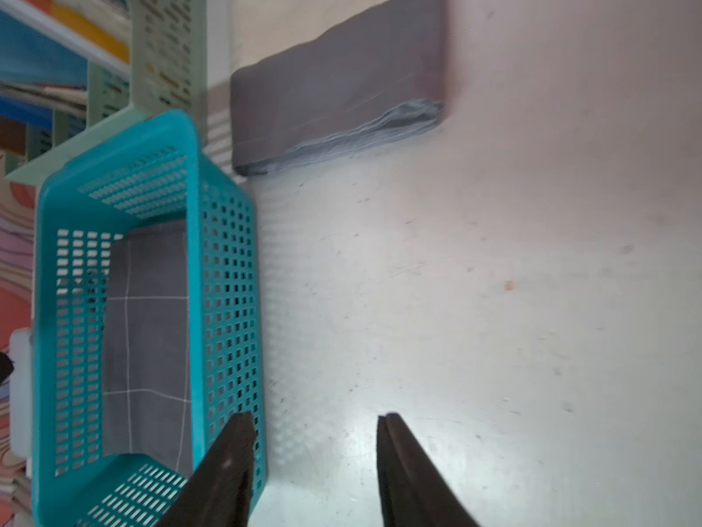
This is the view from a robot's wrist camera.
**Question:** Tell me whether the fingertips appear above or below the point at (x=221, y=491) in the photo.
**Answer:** above

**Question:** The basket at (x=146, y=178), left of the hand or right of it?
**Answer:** left

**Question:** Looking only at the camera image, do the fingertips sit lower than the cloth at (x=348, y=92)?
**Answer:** yes

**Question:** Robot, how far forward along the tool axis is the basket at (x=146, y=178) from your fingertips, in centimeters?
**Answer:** 24.7

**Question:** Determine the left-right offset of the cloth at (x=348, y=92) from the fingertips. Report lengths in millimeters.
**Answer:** 20 to the right

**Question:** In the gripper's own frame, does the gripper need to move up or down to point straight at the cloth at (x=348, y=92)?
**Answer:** up

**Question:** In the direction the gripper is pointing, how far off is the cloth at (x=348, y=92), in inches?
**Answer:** 9.0

